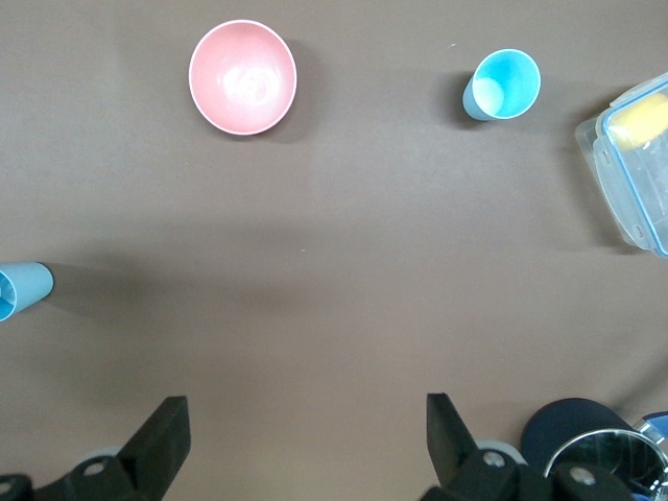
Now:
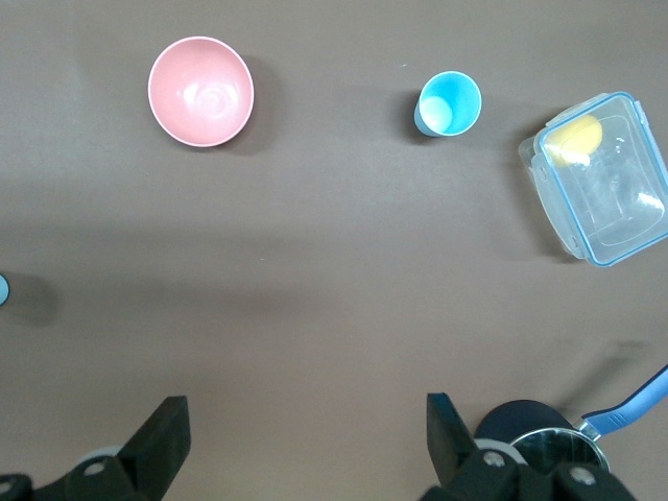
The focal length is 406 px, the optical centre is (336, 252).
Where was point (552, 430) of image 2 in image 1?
[612, 431]
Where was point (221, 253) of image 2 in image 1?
[262, 244]
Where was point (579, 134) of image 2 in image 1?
[648, 114]
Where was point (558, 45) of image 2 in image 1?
[624, 17]
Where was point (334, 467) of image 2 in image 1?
[375, 463]
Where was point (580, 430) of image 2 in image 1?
[642, 432]
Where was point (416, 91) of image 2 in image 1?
[466, 72]
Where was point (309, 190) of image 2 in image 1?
[352, 179]
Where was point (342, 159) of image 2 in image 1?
[387, 146]
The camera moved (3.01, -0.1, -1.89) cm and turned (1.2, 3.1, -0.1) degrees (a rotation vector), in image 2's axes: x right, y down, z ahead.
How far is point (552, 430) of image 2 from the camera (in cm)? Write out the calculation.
In image 1: (612, 431)
Lens distortion: small
Without the rotation = (612, 431) rotated by (-1.2, -3.1, 0.1) degrees = (583, 435)
Shift in x = 583 - 552 = 31 px
Pixels from centre = 583 - 336 = 247 px
Depth = (focal length · move right - pixels from centre · move ahead) / shift = (406 · 3.01 - 247 · (-1.89)) / 31 = (1222.06 - (-466.83)) / 31 = 1688.89 / 31 = 54.5 cm
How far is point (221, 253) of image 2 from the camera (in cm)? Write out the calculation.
In image 1: (262, 244)
Lens distortion: small
Without the rotation = (262, 244) rotated by (-1.2, -3.1, 0.1) degrees = (239, 252)
Shift in x = 239 - 221 = 18 px
Pixels from centre = 239 - 336 = -97 px
Depth = (focal length · move right - pixels from centre · move ahead) / shift = (406 · 3.01 - (-97) · (-1.89)) / 18 = (1222.06 - 183.33) / 18 = 1038.73 / 18 = 57.7 cm
